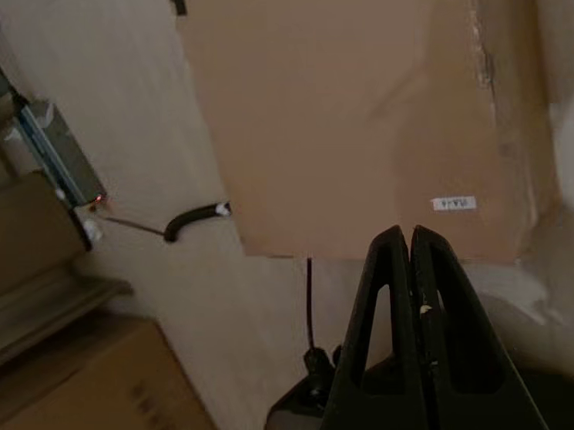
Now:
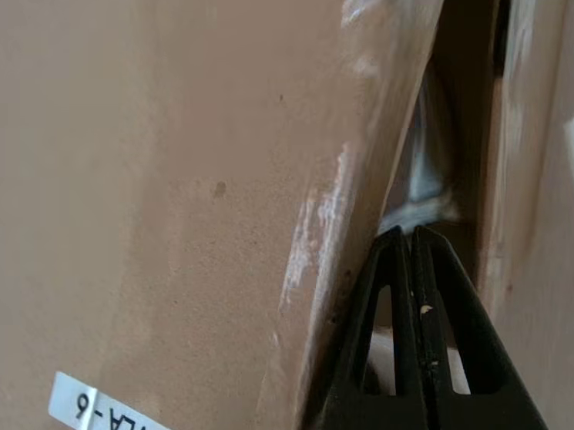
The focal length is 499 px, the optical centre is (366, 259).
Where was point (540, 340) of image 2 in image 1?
out of view
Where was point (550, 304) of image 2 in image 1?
out of view
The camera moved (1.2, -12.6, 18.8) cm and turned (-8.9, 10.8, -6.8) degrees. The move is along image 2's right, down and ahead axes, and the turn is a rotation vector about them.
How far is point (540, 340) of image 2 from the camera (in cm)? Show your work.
Match in image 1: out of view, so can't triangulate
Depth by eye ≈ 37.9 cm
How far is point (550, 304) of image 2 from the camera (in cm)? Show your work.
Match in image 1: out of view, so can't triangulate
Depth by eye ≈ 36.0 cm
